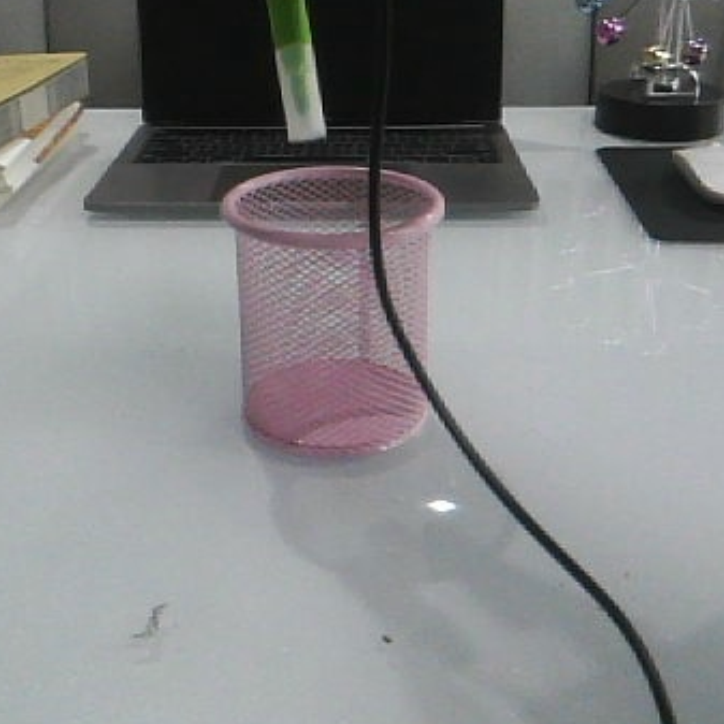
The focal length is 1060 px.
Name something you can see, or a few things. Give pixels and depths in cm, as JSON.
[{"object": "white computer mouse", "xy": [718, 172], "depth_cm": 70.3}]
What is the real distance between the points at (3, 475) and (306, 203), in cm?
17.1
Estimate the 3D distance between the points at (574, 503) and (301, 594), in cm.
11.5
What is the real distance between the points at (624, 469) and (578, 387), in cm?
6.8
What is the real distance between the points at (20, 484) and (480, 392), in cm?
20.6
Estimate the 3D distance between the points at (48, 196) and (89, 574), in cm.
44.9
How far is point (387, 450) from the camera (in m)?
0.433
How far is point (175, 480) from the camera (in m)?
0.425
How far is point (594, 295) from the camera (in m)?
0.591
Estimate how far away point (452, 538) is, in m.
0.389
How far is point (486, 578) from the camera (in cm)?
36.8
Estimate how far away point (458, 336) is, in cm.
54.4
